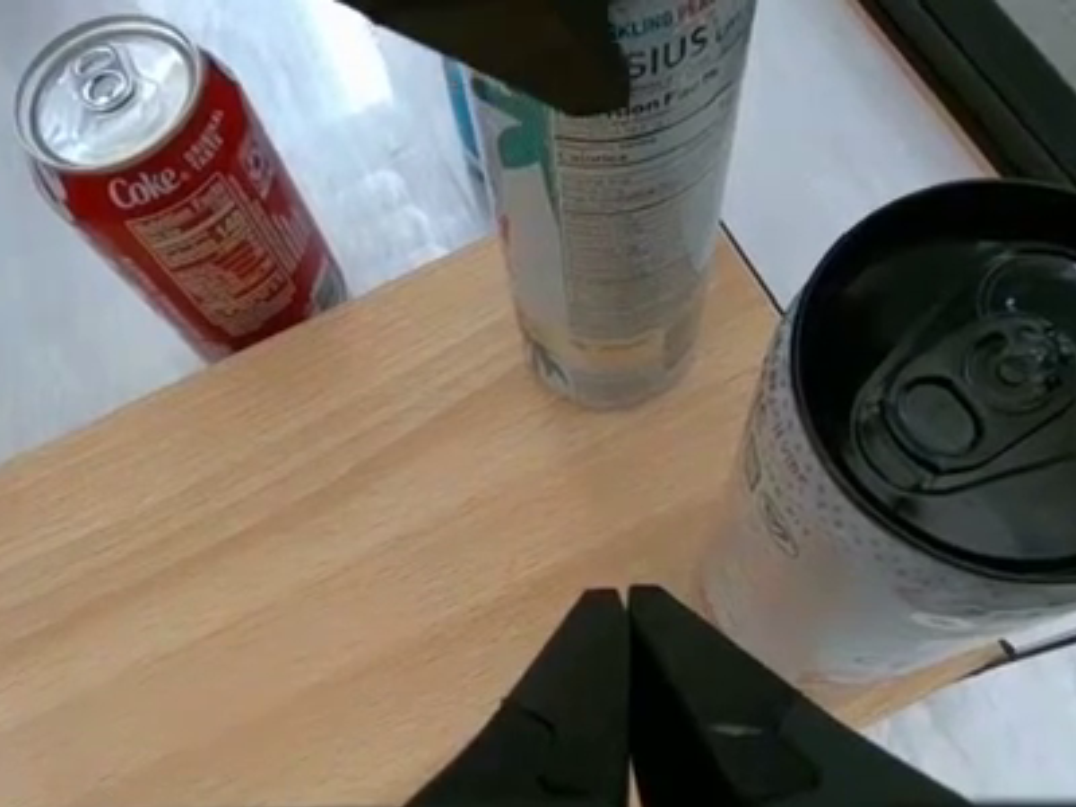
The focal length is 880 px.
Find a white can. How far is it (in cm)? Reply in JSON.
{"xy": [606, 178], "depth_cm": 18.3}
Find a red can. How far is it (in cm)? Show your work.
Location: (162, 176)
Edges: (84, 234), (262, 132)
Apparent size = √((262 − 84)² + (234 − 132)²) = 205 px
True size ≈ 5.8 cm
Depth = focal length × true size ÷ apparent size = 880 × 5.8 ÷ 205 = 24.9 cm
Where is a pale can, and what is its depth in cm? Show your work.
Location: (1007, 415)
Edges: (875, 212), (1036, 623)
Apparent size = √((1036 − 875)² + (623 − 212)²) = 441 px
True size ≈ 5.9 cm
Depth = focal length × true size ÷ apparent size = 880 × 5.9 ÷ 441 = 11.8 cm
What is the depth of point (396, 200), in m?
0.370
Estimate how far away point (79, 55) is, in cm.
24.0
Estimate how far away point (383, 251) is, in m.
0.362
